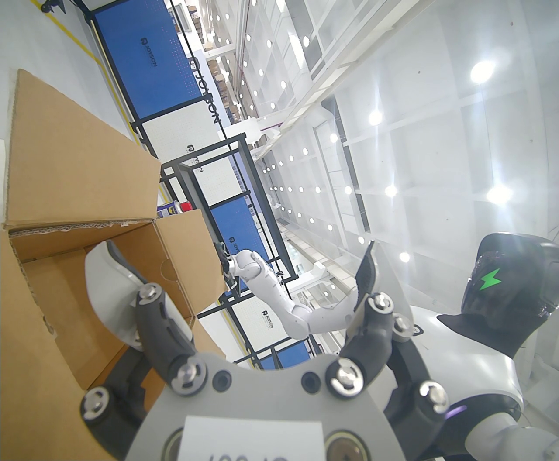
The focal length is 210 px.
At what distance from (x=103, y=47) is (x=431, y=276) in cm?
741.4

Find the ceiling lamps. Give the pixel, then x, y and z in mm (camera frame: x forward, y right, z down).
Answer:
[481, 72], at (2822, 3291, -2491)

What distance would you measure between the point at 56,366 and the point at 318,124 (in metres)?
7.909

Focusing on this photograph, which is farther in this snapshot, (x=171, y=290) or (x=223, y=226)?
(x=223, y=226)

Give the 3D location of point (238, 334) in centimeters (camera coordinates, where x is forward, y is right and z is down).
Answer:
(320.5, -44.6, 155.2)

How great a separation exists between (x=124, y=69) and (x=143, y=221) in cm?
328.6

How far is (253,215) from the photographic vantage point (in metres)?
3.251

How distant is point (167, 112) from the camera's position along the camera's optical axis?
8.704 feet

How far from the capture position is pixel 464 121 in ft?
11.401

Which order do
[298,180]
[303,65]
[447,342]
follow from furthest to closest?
[298,180], [303,65], [447,342]

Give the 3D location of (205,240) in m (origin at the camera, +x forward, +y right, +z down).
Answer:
(0.521, -0.152, 0.016)

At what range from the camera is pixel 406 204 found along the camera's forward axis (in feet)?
16.593

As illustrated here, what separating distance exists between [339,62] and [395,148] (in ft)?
7.726

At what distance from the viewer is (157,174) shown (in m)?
0.401

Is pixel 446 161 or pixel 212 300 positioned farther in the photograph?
pixel 446 161

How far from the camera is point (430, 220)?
4.638m

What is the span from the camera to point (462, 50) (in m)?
2.897

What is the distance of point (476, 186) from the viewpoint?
3669 millimetres
